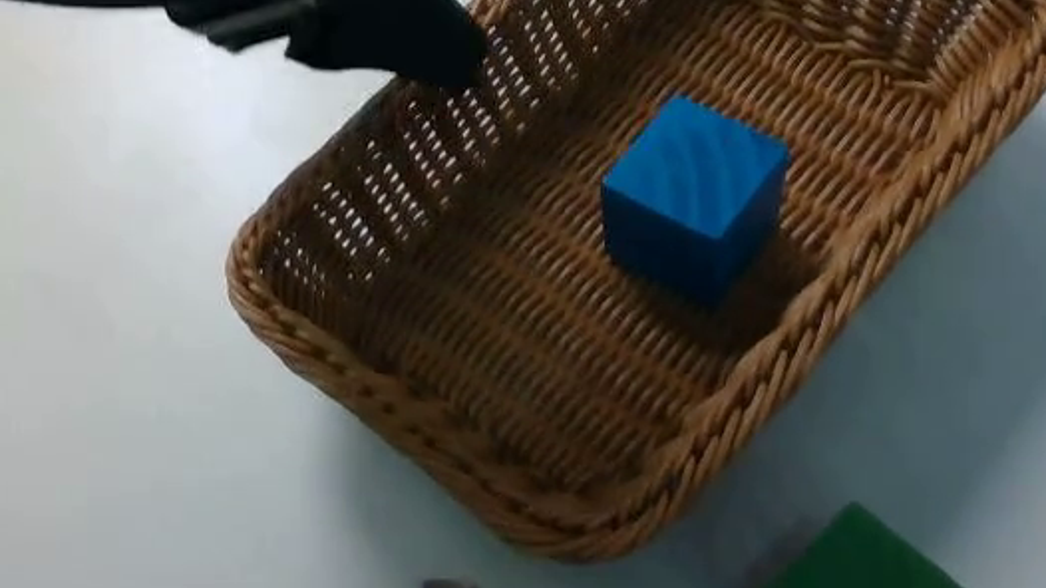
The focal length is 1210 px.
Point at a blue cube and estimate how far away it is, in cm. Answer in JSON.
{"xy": [691, 199], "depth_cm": 43.3}
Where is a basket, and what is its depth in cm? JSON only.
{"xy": [426, 271], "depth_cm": 50.2}
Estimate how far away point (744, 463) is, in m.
0.453
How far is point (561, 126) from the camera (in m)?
0.528
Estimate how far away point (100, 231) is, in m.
0.552
